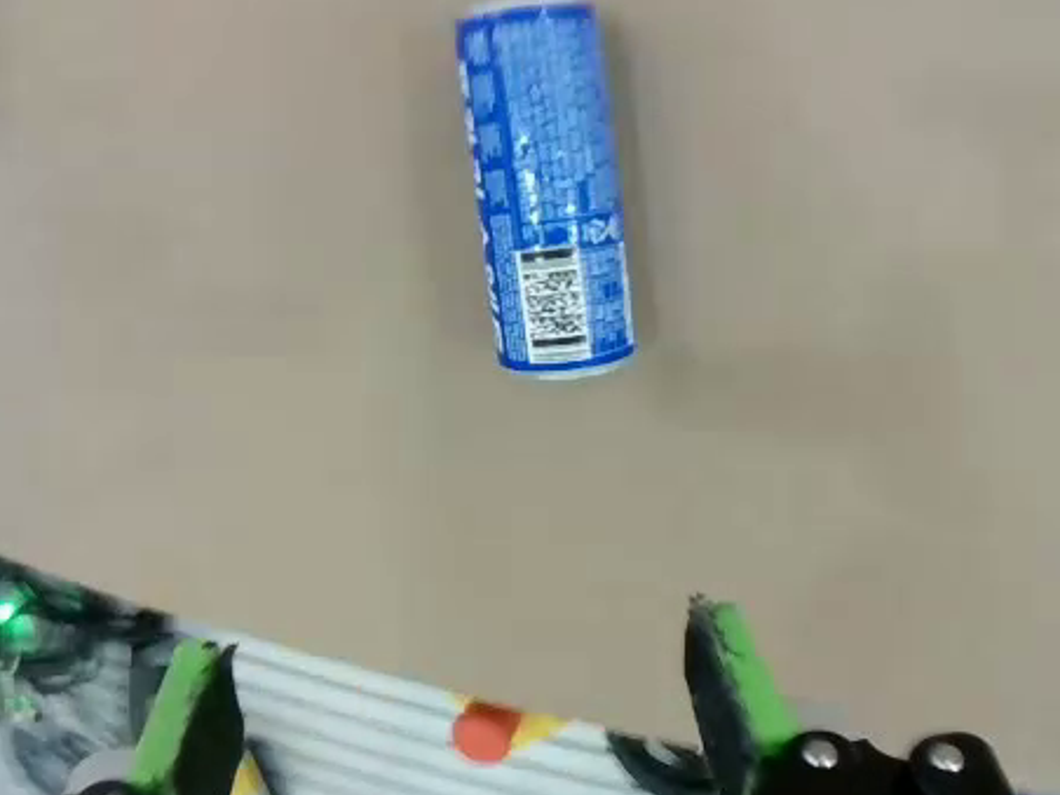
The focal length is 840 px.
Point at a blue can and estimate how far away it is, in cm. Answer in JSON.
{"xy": [538, 125], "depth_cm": 27.7}
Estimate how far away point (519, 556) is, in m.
0.39
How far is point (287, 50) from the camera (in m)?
0.35
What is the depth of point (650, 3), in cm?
29.5
